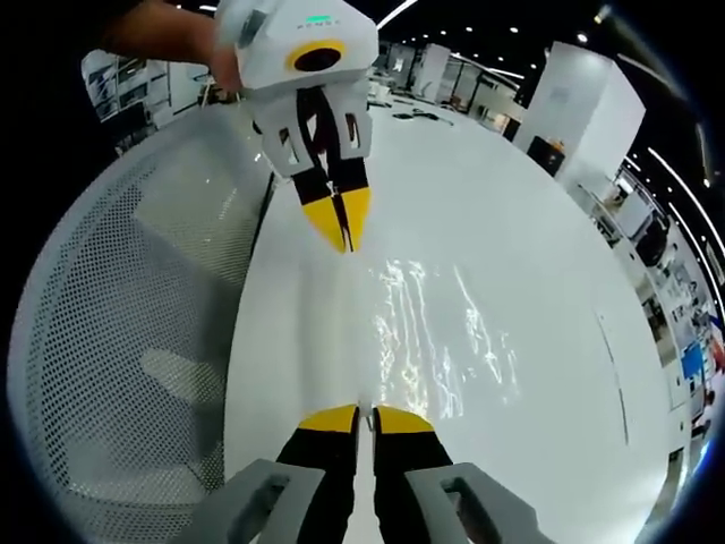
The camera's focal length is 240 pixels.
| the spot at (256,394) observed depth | 15.8 cm |
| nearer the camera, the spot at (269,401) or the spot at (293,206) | The spot at (269,401) |
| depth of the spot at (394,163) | 41.7 cm |
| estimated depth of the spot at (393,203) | 33.0 cm |
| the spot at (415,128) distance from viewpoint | 63.6 cm |
